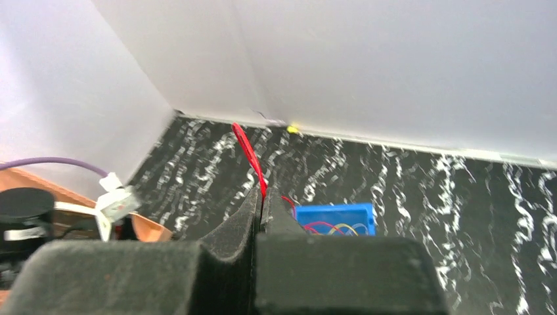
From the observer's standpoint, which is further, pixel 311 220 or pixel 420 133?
pixel 420 133

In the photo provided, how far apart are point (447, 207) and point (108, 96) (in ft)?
3.04

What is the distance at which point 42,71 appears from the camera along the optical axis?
665 millimetres

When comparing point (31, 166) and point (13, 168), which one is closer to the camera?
point (13, 168)

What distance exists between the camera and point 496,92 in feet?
1.77

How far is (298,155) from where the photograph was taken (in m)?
0.78

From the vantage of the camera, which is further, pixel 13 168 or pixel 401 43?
pixel 13 168

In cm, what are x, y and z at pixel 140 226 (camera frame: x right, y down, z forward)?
(-34.2, 16.2, 69.8)

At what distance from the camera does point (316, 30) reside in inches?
22.85

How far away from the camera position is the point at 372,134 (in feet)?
2.45

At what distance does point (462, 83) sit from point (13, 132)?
97.0 cm

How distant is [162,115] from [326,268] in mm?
1074

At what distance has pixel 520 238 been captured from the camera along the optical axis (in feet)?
1.76

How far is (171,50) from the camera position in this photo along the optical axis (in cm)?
78.8

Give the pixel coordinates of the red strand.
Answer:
[248,153]

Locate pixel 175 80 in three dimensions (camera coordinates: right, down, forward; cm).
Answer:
(-32.6, -25.2, 89.1)

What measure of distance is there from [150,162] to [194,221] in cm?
30.0

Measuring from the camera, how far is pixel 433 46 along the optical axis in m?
0.52
